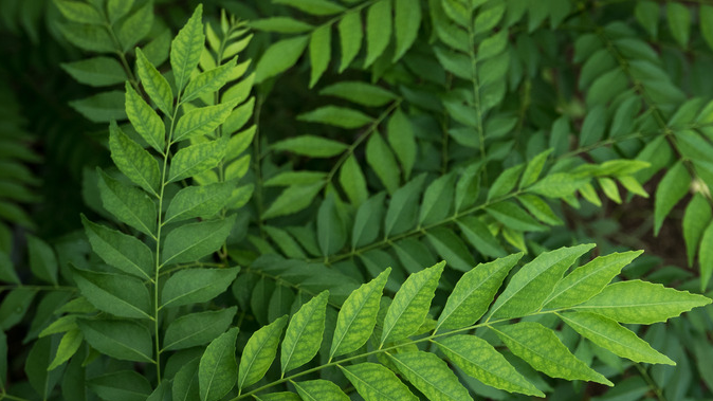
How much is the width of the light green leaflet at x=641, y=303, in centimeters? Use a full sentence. Width-wise, the light green leaflet at x=641, y=303 comes in at 1.3cm.
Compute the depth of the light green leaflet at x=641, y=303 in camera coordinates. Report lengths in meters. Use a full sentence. In this image, the depth of the light green leaflet at x=641, y=303 is roughly 0.241m.
